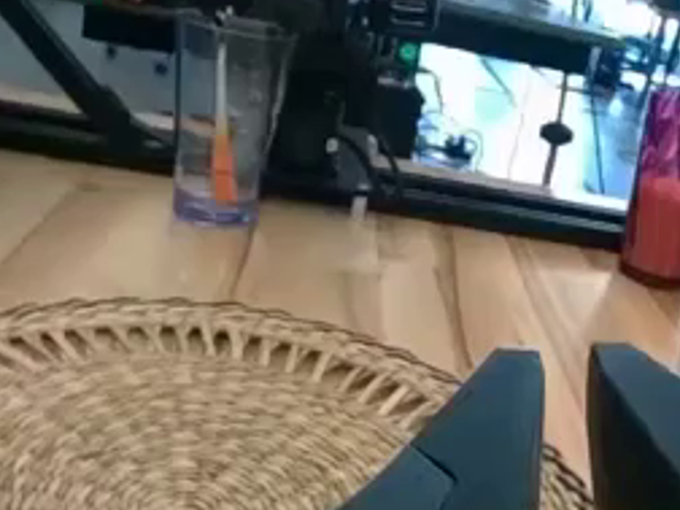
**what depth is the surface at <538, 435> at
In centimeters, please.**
Maybe 8.1cm.

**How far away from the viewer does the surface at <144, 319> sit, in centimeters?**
50.4cm, roughly.

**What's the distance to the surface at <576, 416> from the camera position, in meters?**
About 0.487m.

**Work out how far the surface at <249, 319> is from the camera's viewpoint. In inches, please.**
I'd estimate 20.6in.

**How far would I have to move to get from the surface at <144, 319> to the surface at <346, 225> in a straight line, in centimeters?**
24.5cm

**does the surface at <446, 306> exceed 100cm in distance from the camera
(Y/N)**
N.

